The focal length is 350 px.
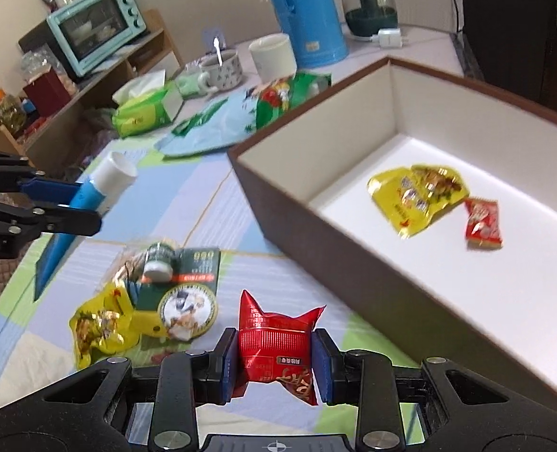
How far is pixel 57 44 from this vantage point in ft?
3.288

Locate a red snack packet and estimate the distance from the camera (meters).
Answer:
(277,347), 0.129 meters

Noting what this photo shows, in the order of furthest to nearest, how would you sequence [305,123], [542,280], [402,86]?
[402,86], [305,123], [542,280]

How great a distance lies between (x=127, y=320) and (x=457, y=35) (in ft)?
2.895

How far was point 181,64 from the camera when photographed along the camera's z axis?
1.528 metres

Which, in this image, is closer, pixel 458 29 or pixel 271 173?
pixel 271 173

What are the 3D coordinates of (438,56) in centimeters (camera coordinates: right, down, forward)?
(33.0, -35.8, 62.6)

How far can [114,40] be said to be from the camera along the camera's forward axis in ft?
4.054

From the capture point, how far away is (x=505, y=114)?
30.3 cm

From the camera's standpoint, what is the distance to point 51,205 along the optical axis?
0.198 metres

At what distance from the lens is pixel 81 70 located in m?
1.108

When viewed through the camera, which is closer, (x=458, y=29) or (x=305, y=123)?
(x=305, y=123)

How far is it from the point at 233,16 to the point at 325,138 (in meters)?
1.200

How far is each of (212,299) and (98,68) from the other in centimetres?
122.7

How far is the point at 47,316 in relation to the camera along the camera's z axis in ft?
1.385

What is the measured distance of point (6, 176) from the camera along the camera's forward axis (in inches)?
8.04

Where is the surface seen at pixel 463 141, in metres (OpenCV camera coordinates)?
(0.221, -0.105, 0.378)

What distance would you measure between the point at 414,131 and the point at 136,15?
1.416 metres
